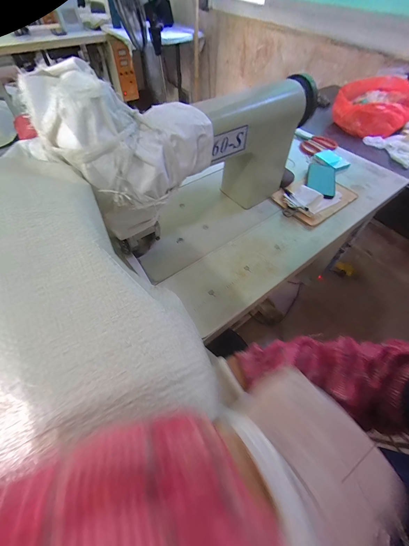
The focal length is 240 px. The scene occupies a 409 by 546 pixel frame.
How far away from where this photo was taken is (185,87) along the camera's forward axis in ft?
6.62

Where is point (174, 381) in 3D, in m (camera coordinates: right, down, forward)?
(-0.020, 0.072, 0.156)

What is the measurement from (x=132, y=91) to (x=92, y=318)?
7.950 feet

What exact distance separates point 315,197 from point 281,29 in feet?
4.32

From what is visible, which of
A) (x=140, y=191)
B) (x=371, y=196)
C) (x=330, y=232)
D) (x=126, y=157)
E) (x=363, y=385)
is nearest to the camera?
(x=363, y=385)

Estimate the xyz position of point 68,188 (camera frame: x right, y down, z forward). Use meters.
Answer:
(-0.166, -0.103, 0.287)

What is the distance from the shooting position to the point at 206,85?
189.3cm

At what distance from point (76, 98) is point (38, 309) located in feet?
0.88

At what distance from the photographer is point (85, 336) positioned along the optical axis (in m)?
0.15

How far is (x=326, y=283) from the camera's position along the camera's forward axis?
3.578ft

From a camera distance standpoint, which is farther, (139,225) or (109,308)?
(139,225)

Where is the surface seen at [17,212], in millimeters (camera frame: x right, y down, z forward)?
(-163, -53, 206)

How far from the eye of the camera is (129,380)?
0.15 m

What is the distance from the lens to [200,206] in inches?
24.88

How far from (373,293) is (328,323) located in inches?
18.55

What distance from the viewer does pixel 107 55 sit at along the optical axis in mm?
1777

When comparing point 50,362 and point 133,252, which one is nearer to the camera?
point 50,362

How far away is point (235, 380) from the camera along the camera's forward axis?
0.28 metres

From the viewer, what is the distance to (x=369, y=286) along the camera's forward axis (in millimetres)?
1417

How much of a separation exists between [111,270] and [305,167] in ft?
2.41

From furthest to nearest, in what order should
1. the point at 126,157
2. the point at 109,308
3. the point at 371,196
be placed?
1. the point at 371,196
2. the point at 126,157
3. the point at 109,308

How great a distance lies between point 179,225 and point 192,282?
0.18 metres

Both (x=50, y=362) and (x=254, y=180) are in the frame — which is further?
(x=254, y=180)
